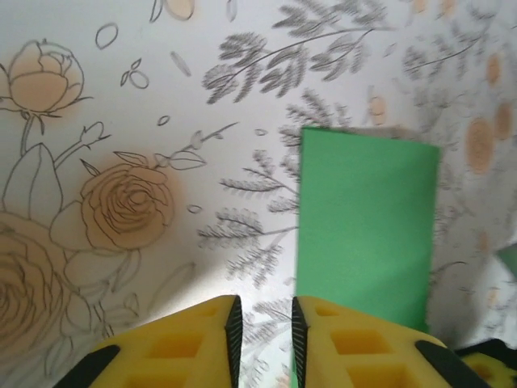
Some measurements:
The gripper's remaining advance to be level with the paper located at (x=368, y=187) is 2.7 in.
To line the gripper up with the paper located at (x=368, y=187), it needs to move 2.0 in right.
The up/down offset of the paper located at (x=368, y=187) from the tool axis, in the gripper frame, is 0.3 in up.
